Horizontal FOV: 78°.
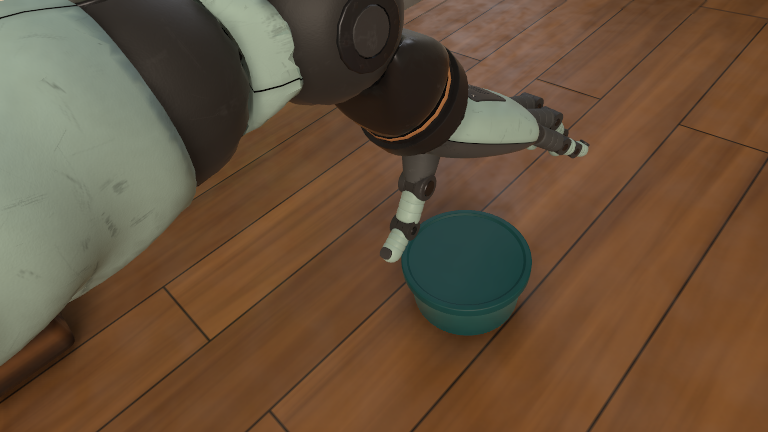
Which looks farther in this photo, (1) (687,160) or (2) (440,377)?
(1) (687,160)

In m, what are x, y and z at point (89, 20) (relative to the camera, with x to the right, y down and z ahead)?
(-0.078, -0.052, 0.126)

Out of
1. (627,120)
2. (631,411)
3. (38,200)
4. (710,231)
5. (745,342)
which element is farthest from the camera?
(627,120)

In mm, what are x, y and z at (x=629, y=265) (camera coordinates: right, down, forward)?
(237, 48, 456)

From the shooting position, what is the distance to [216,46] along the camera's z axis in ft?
0.493

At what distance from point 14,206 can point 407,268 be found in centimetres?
33.8

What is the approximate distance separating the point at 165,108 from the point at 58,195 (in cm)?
4.3

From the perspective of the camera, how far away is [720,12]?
76.7cm

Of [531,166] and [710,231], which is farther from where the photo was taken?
[531,166]

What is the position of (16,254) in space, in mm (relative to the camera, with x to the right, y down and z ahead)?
(-76, 8, 98)

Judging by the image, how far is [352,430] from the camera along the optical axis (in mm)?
380

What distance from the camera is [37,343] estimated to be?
43.7cm

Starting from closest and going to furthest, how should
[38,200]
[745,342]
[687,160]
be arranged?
[38,200]
[745,342]
[687,160]

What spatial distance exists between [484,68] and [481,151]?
500mm

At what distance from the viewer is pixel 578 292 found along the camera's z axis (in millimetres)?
442

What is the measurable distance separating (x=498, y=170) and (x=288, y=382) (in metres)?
0.339

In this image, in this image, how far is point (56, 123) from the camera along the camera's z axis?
106 mm

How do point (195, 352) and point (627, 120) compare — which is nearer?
point (195, 352)

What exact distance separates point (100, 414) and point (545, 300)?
1.357ft

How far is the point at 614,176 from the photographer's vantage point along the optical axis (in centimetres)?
54.1

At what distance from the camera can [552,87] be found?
2.227 ft

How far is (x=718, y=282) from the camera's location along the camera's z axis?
1.415 feet
